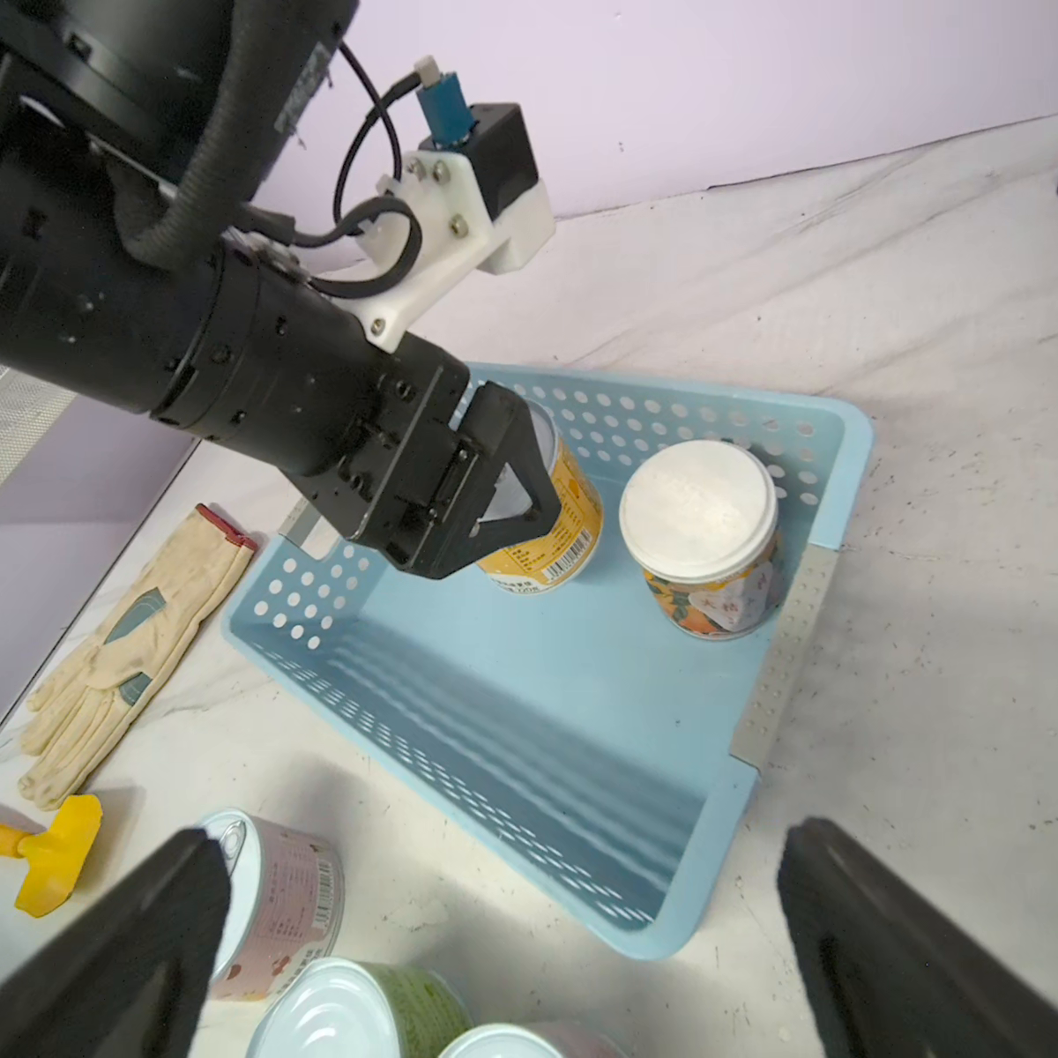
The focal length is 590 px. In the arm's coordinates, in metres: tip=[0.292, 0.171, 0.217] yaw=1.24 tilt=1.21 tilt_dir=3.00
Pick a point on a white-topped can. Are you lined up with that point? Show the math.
White-topped can: pixel (701, 513)
Going straight down, the gripper lands at: (673, 952)
Offset right in the image: about 0.039 m
Offset up in the image: about 0.146 m
Image right, in the arm's axes = (cos(yaw), sin(yaw)) = (cos(1.24), sin(1.24)) = (0.325, 0.946)
Image up, in the arm's axes = (-sin(yaw), cos(yaw)) = (-0.946, 0.325)
Move = offset right * image right + offset up * image up = 0.039 * (0.325, 0.946) + 0.146 * (-0.946, 0.325) = (-0.125, 0.084) m
Target = tip + move = (0.292, 0.171) + (-0.125, 0.084) = (0.167, 0.255) m
Distance to move = sqrt((-0.125)^2 + 0.084^2) = 0.151 m
Lined up (within 0.02 m)? 0.151 >= 0.02, so no
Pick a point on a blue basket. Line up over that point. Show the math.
Blue basket: pixel (843, 458)
Going straight down, the gripper lands at: (673, 952)
Offset right in the image: about 0.095 m
Offset up in the image: about 0.146 m
Image right, in the arm's axes = (cos(yaw), sin(yaw)) = (cos(1.24), sin(1.24)) = (0.325, 0.946)
Image up, in the arm's axes = (-sin(yaw), cos(yaw)) = (-0.946, 0.325)
Move = offset right * image right + offset up * image up = 0.095 * (0.325, 0.946) + 0.146 * (-0.946, 0.325) = (-0.107, 0.137) m
Target = tip + move = (0.292, 0.171) + (-0.107, 0.137) = (0.185, 0.308) m
Distance to move = sqrt((-0.107)^2 + 0.137^2) = 0.174 m
Already lined up (within 0.02 m)? 0.174 >= 0.02, so no
